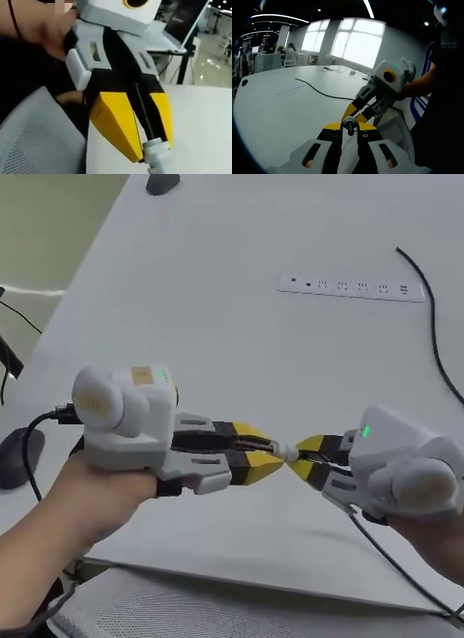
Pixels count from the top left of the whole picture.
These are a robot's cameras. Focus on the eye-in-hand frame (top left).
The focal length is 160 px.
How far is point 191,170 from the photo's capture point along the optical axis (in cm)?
26.8

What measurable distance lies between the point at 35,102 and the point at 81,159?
157 mm

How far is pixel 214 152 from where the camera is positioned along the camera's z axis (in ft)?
0.984

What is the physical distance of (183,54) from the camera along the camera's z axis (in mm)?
560

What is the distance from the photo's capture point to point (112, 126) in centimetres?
9.8

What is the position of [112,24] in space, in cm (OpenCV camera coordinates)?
(-0.7, -6.4, 15.1)

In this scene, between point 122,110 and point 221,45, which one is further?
point 221,45

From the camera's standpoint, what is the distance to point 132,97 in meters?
0.132

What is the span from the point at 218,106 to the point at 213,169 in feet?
0.959

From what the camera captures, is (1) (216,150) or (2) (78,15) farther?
(1) (216,150)

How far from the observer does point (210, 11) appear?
4572 mm

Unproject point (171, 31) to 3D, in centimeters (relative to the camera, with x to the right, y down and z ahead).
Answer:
(24.6, -27.5, 67.9)

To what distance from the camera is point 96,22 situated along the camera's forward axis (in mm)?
144

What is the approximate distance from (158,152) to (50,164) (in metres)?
0.228

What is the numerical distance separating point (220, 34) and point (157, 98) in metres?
5.827

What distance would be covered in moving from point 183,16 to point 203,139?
526 millimetres

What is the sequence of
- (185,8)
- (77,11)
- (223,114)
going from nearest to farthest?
1. (77,11)
2. (223,114)
3. (185,8)

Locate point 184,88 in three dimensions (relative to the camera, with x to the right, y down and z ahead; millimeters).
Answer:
(270, 2, 582)

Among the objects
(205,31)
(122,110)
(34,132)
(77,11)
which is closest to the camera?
(122,110)

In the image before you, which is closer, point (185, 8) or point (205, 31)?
point (185, 8)

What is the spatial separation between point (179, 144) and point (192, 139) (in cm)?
4.4

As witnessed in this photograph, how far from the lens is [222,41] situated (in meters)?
3.851

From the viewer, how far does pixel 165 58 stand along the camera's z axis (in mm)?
2178
